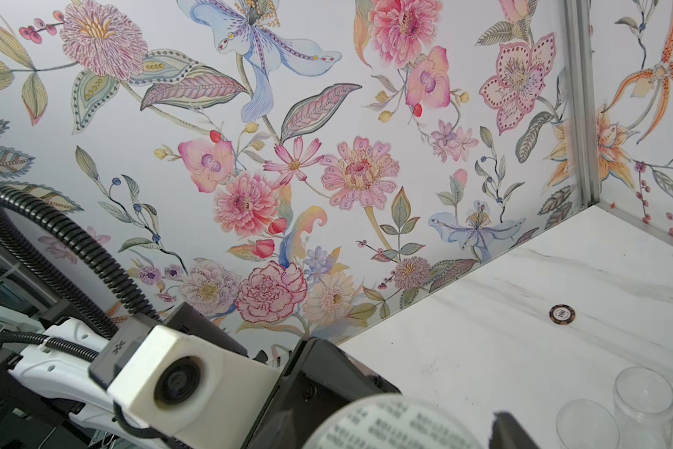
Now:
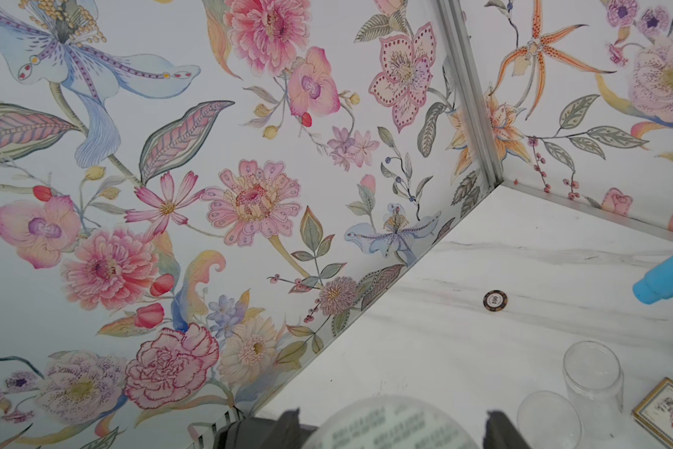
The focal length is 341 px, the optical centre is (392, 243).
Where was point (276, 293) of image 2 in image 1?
[360, 256]
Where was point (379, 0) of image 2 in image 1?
[507, 8]
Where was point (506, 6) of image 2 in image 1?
[638, 26]
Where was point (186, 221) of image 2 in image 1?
[305, 179]
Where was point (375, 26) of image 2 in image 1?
[498, 32]
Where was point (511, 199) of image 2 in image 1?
[603, 222]
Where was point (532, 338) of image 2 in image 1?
[591, 358]
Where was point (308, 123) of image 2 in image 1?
[418, 114]
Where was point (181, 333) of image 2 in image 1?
[283, 268]
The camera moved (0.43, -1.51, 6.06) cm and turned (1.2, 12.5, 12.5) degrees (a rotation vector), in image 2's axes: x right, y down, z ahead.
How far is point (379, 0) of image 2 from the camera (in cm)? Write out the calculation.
Match in image 1: (507, 8)
Lens distortion: small, but non-square pixels can throw off triangulation
Estimated depth ≈ 57.9 cm
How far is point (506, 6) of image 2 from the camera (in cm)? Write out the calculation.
Match in image 1: (638, 26)
Lens distortion: small, but non-square pixels can throw off triangulation
Estimated depth ≈ 54.7 cm
